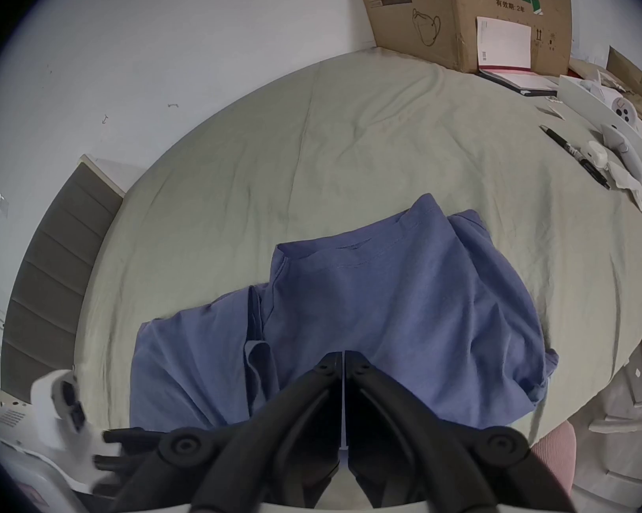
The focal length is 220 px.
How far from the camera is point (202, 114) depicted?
804 millimetres

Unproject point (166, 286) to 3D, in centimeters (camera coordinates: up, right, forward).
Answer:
(-4.4, -24.0, 29.4)

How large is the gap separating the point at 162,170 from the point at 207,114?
14.34 inches

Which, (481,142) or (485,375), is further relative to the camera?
(481,142)

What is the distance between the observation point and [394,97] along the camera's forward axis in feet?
1.089

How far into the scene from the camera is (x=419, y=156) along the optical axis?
0.771 ft

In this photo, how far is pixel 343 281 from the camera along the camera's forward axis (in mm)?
185

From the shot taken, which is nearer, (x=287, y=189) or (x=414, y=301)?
(x=414, y=301)

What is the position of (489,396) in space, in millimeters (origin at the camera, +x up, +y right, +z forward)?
(-100, 118, 107)

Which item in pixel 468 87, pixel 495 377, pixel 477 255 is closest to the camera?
pixel 495 377

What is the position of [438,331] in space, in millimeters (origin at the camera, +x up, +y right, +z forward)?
(-55, 85, 142)

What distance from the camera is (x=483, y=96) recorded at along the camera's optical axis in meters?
0.265

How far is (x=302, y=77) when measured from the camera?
60.8 centimetres

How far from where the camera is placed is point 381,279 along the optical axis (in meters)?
0.176

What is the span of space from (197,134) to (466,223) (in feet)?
3.085

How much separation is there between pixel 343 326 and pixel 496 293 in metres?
0.128

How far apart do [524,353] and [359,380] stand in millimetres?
146

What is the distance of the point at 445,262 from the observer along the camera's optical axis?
16.1 cm

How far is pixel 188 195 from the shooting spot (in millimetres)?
414

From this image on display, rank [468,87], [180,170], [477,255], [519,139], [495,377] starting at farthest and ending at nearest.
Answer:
[180,170] > [468,87] > [519,139] > [477,255] > [495,377]

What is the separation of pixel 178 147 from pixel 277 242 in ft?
2.816

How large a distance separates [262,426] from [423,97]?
462 mm

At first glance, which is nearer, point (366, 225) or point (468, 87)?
point (366, 225)
